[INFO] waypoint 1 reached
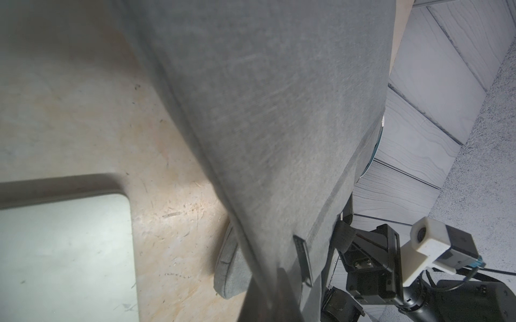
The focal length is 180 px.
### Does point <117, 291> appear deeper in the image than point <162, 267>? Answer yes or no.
no

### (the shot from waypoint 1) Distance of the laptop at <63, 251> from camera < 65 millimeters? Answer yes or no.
no

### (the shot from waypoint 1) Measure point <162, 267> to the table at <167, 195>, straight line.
76 millimeters

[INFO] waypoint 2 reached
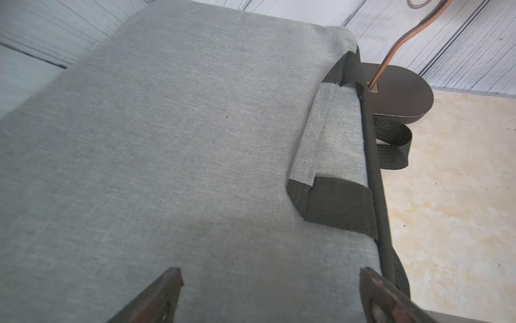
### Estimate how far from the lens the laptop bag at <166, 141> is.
154 millimeters

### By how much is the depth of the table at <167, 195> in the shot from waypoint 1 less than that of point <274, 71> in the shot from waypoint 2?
50 millimeters

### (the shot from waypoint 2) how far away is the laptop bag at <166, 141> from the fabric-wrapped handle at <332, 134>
145 millimeters

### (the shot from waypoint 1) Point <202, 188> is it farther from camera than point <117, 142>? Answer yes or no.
yes

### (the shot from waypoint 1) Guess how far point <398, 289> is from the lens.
216 millimeters

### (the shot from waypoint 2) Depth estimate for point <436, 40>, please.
302 millimeters

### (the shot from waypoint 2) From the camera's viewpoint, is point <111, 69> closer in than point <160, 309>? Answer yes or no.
no

